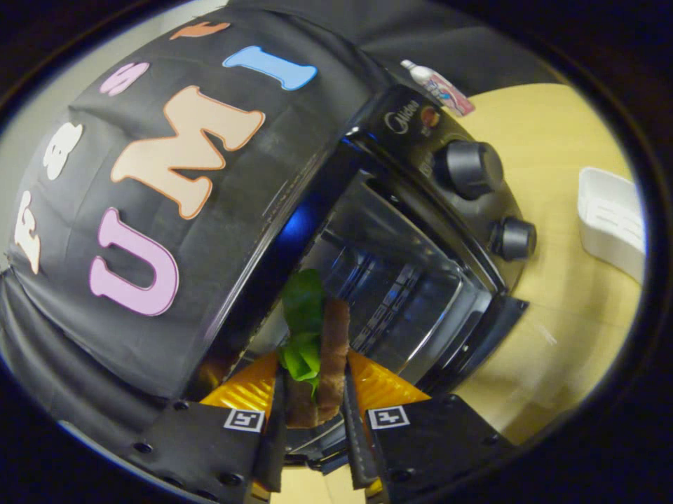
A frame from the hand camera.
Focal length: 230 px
| measured depth of the surface at (148, 255) | 443 mm |
| distance camera to the surface at (219, 225) | 499 mm |
| the surface at (259, 151) to the surface at (224, 180) dist | 118 mm |
